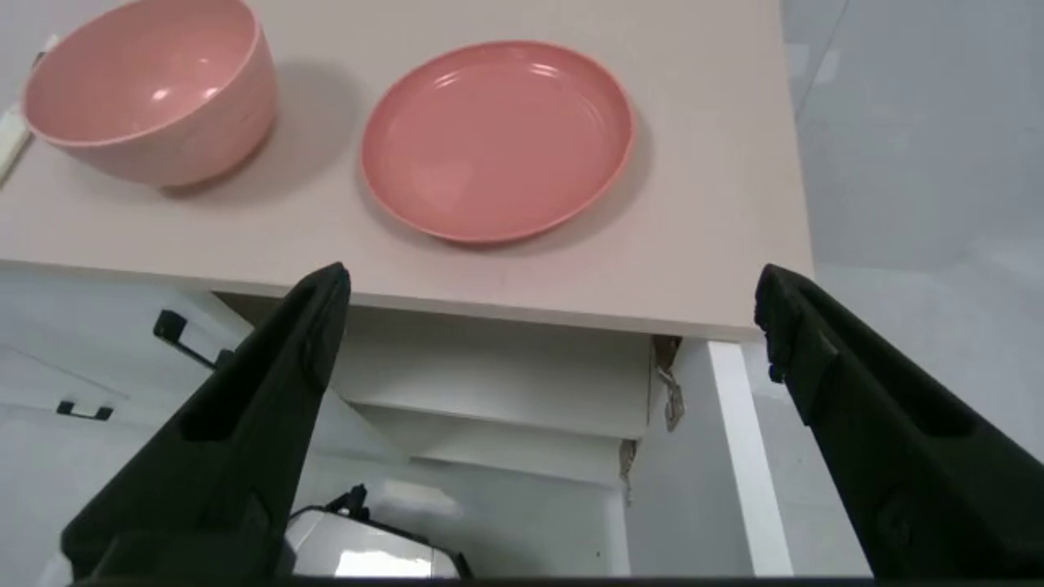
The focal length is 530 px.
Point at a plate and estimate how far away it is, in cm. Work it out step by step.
Location: (498, 137)
Edges: (368, 184), (625, 99)
Span in the image = sqrt((625 - 368)^2 + (184 - 99)^2) = 271 px
Actual span: about 16.9 cm
Depth = focal length * actual span / span in the image = 530 * 16.9 / 271 = 33.1 cm
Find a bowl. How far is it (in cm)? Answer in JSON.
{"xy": [150, 97], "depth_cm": 38.1}
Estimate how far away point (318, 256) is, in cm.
32.6
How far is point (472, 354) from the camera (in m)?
0.669
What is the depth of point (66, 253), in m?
0.350
